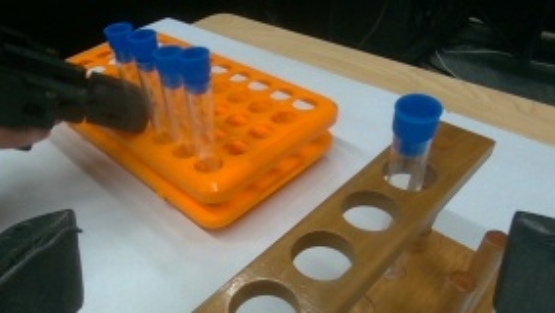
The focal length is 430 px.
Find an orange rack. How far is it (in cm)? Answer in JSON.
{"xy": [274, 116], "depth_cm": 29.4}
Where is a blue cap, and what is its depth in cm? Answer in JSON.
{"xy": [419, 110], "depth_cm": 15.5}
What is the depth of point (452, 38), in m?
1.874
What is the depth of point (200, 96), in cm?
21.8
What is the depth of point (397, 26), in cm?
148.5
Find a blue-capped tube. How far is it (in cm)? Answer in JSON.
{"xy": [194, 55], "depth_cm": 21.1}
